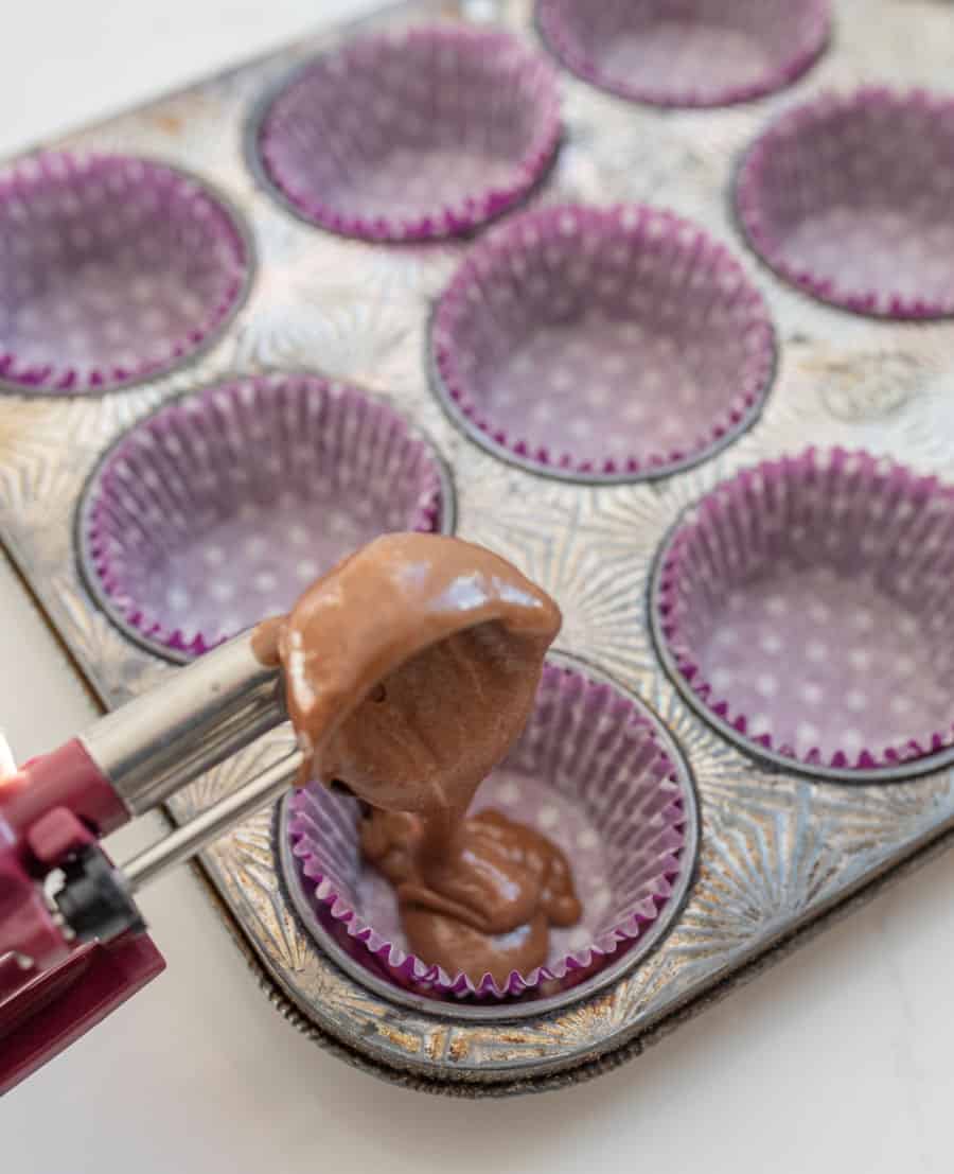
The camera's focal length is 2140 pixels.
- What does the polka dot cupcake liner at 552,793 measure across? Answer in centimeters. Tell me briefly.
- Looks like 7 cm.
- Tell me the distance from the viewpoint to the polka dot cupcake liner at 552,793. Answer in centimeters. Tell me briefly.
- 38 cm.
